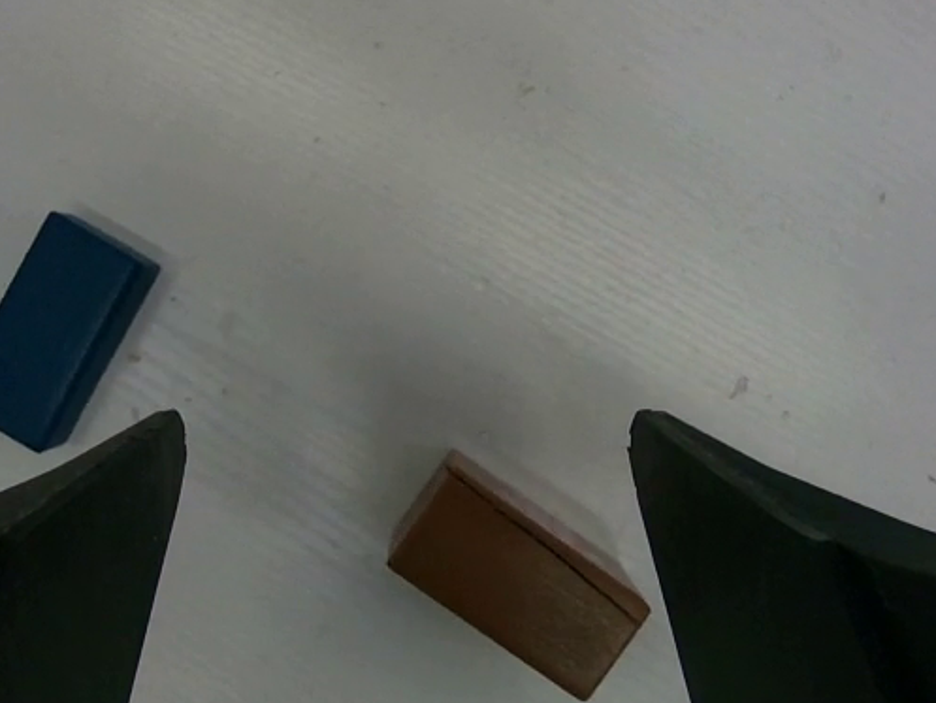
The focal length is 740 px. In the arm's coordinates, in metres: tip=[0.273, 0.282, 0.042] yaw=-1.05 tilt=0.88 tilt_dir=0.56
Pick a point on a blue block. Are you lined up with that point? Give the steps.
Blue block: at (55, 328)
Spot straight below the gripper: (422, 389)
Offset right in the picture ≈ -0.096 m
Offset up in the picture ≈ 0.016 m
Picture right, in the arm's axes = (cos(yaw), sin(yaw)) = (cos(-1.05), sin(-1.05)) = (0.498, -0.867)
Picture up, in the arm's axes = (-sin(yaw), cos(yaw)) = (0.867, 0.498)
Move = offset right × picture right + offset up × picture up = -0.096 × (0.498, -0.867) + 0.016 × (0.867, 0.498) = (-0.034, 0.091) m
Goal = tip + move = (0.273, 0.282) + (-0.034, 0.091) = (0.239, 0.373) m
Distance to move = √((-0.034)² + 0.091²) = 0.097 m
Lined up (within 0.02 m)? 0.097 ≥ 0.02, so no
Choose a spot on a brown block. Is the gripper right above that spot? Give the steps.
Brown block: at (516, 573)
Spot straight below the gripper: (422, 389)
Offset right in the picture ≈ 0.024 m
Offset up in the picture ≈ -0.042 m
Picture right, in the arm's axes = (cos(yaw), sin(yaw)) = (cos(-1.05), sin(-1.05)) = (0.498, -0.867)
Picture up, in the arm's axes = (-sin(yaw), cos(yaw)) = (0.867, 0.498)
Move = offset right × picture right + offset up × picture up = 0.024 × (0.498, -0.867) + (-0.042) × (0.867, 0.498) = (-0.024, -0.042) m
Goal = tip + move = (0.273, 0.282) + (-0.024, -0.042) = (0.249, 0.240) m
Distance to move = √((-0.024)² + (-0.042)²) = 0.048 m
Lined up (within 0.02 m)? 0.048 ≥ 0.02, so no
